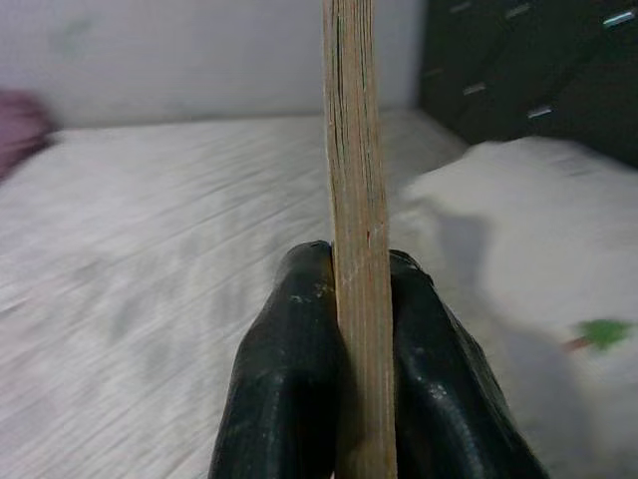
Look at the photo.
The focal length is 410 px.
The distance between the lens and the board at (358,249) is 68 millimetres.
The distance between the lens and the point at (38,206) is 918 millimetres.
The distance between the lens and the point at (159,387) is 497 millimetres.
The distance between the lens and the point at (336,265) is 68 millimetres.
